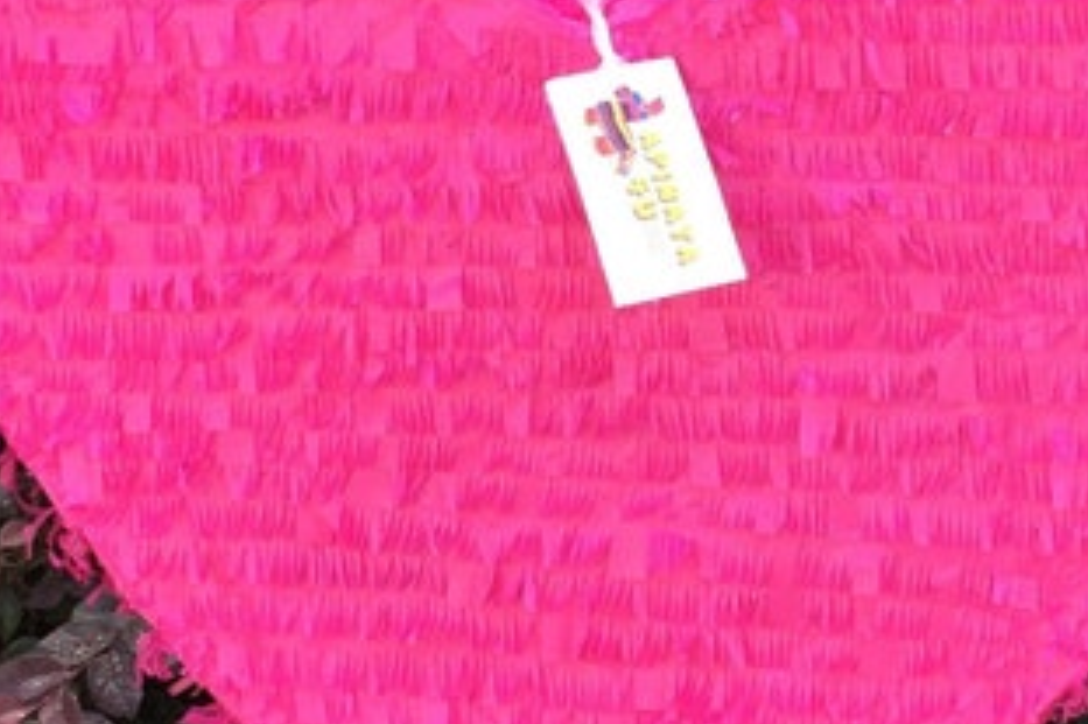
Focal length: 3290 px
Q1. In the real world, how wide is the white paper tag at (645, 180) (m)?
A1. The white paper tag at (645, 180): about 0.048 metres.

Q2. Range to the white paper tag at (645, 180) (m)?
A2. Its depth is about 1.161 metres.

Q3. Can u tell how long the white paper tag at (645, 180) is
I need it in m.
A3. Estimated 0.085 metres.

